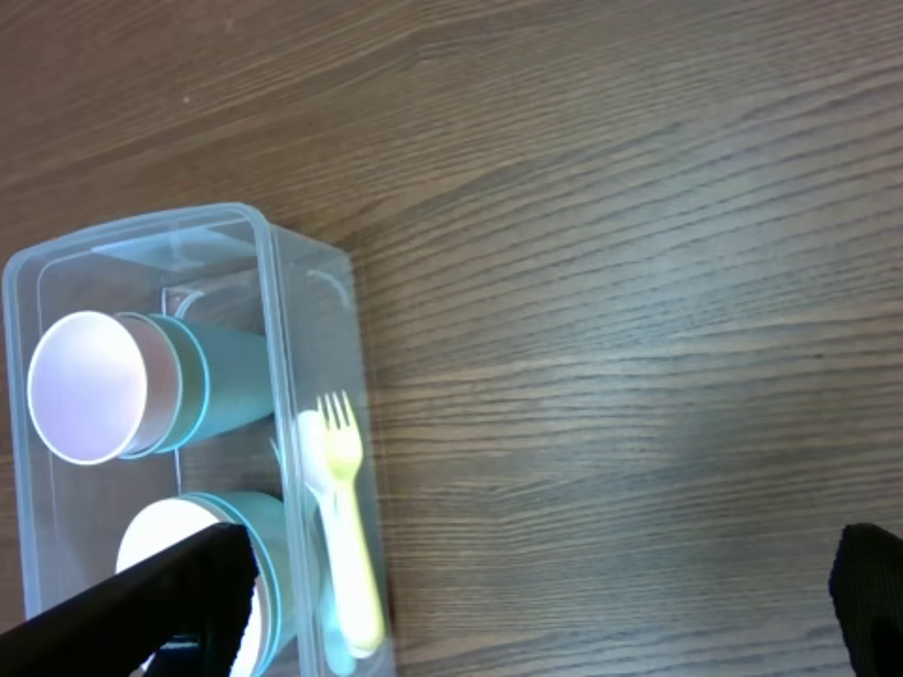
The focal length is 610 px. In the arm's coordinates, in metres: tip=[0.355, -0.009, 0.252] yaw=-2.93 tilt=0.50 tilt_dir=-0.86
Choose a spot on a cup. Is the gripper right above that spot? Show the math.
Cup: at (102, 382)
Spot straight below the gripper: (654, 402)
Error right in the image ≈ -0.257 m
Error up in the image ≈ 0.013 m
Image right, in the arm's axes = (cos(yaw), sin(yaw)) = (cos(-2.93), sin(-2.93)) = (-0.978, -0.210)
Image up, in the arm's axes = (-sin(yaw), cos(yaw)) = (0.210, -0.978)
Move = error right · image right + error up · image up = -0.257 · (-0.978, -0.210) + 0.013 · (0.210, -0.978) = (0.254, 0.041) m
New position = tip + move = (0.355, -0.009) + (0.254, 0.041) = (0.609, 0.032) m
Distance to move = √(0.254² + 0.041²) = 0.257 m
Lined up (within 0.02 m)? 0.257 ≥ 0.02, so no
